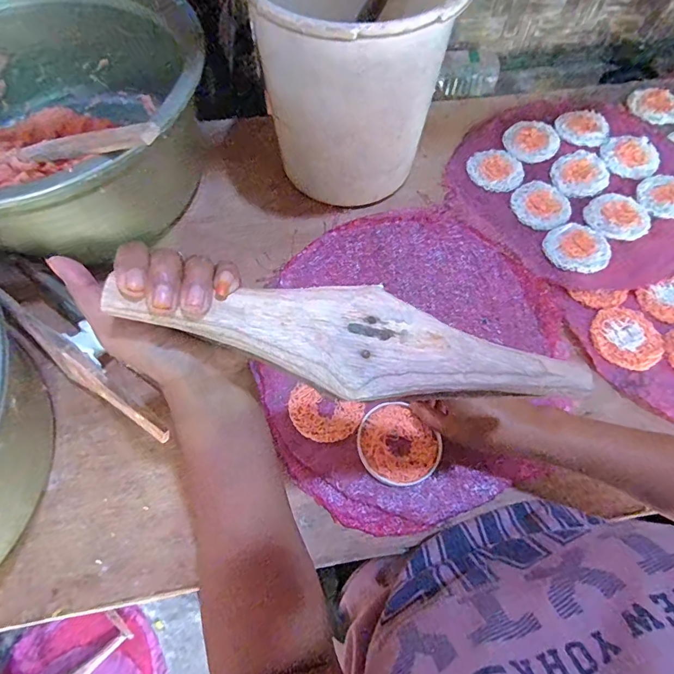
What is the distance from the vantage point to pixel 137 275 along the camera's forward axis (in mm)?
227

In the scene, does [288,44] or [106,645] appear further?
[106,645]

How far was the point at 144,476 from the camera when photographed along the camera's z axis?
1.477 ft

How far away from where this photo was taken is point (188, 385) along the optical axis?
273mm

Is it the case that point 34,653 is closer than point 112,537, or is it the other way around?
point 112,537

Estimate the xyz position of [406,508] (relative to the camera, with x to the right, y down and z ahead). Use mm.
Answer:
(70, 173, 434)

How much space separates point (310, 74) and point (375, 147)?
11.2 cm

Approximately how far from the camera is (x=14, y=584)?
401 mm

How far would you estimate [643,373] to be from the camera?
505 mm

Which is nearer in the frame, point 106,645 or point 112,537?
point 112,537

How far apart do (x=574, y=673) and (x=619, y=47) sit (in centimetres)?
109.5

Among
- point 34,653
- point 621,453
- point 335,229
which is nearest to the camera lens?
point 621,453

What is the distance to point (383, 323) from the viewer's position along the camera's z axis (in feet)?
0.832

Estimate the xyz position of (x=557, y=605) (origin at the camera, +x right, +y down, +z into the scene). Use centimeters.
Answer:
(12.3, 15.0, 24.1)

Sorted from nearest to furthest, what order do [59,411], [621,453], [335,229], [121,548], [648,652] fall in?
1. [648,652]
2. [621,453]
3. [121,548]
4. [59,411]
5. [335,229]

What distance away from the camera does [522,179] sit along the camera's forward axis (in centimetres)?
63.4

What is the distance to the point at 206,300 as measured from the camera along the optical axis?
0.235m

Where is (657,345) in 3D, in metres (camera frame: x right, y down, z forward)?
(0.387, 0.011, 0.521)

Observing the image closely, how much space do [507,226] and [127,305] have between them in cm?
52.8

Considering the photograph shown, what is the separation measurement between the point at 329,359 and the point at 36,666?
4.784ft

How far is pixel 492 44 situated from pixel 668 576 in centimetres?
91.0

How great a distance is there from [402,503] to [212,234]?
407 mm

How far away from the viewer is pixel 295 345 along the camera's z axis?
0.795ft
